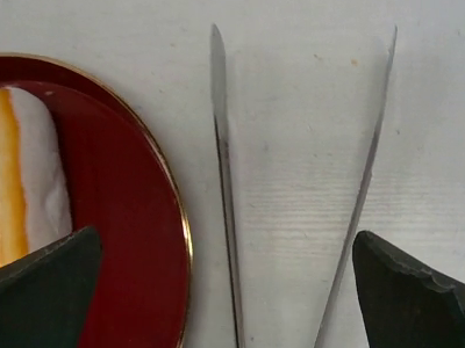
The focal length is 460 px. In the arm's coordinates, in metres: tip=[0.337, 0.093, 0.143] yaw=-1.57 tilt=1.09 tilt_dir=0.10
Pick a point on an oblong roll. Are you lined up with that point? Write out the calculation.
Oblong roll: pixel (2, 181)
Going straight down, the gripper lands at: (274, 260)
Offset right in the picture ≈ -0.157 m
Offset up in the picture ≈ 0.044 m
Picture right, in the arm's axes = (cos(yaw), sin(yaw)) = (cos(-1.57), sin(-1.57)) = (0.001, -1.000)
Picture up, in the arm's axes = (-sin(yaw), cos(yaw)) = (1.000, 0.001)
Move = offset right × picture right + offset up × picture up = -0.157 × (0.001, -1.000) + 0.044 × (1.000, 0.001) = (0.044, 0.157) m
Goal = tip + move = (0.337, 0.093) + (0.044, 0.157) = (0.381, 0.250) m
Length of the move = √(0.044² + 0.157²) = 0.163 m
Lined up (within 0.02 m)? 0.163 ≥ 0.02, so no
